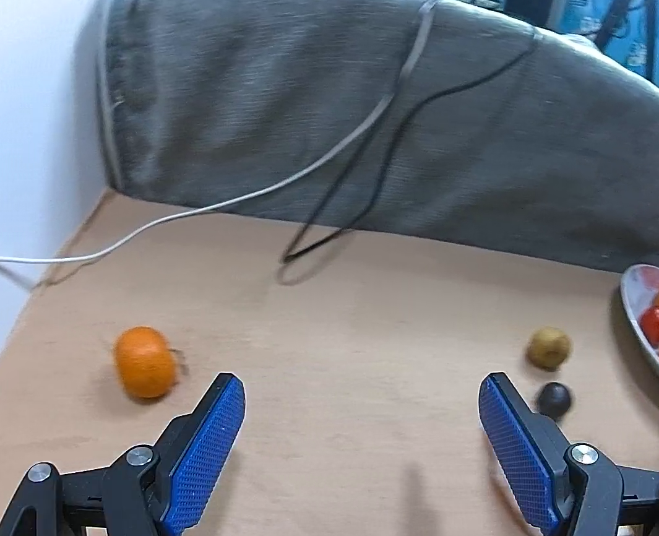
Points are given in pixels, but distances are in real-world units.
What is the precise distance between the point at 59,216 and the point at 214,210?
129 mm

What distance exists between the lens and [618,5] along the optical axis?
0.858ft

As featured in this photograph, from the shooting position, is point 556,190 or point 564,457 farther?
point 556,190

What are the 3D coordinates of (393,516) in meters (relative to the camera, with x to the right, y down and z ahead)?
(0.027, 0.113, 0.145)

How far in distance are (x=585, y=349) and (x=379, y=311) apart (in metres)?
0.16

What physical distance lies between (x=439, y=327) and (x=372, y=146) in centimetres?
13.7

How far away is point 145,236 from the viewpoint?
27.1 cm

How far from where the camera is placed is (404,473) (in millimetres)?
163

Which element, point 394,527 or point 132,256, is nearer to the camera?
point 394,527

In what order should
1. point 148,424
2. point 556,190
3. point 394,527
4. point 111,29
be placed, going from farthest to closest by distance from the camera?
1. point 556,190
2. point 111,29
3. point 148,424
4. point 394,527

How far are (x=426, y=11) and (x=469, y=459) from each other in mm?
264

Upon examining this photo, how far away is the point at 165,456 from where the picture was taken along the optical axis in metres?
0.07

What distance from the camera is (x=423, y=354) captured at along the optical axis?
22.0 cm

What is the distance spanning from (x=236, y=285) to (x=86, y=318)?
0.341ft

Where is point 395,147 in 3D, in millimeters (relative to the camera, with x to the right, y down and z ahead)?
(47, -88, 265)

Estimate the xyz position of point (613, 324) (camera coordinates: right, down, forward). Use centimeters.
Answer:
(24.0, 4.7, 25.5)

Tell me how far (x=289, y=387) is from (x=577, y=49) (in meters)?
0.30

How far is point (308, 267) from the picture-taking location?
0.27 m

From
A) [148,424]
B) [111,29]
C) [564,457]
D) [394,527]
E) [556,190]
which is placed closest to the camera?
[564,457]

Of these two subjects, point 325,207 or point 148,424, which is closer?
point 148,424

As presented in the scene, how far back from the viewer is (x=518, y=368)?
0.22 metres

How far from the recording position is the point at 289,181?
290mm

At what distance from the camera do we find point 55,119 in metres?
0.20
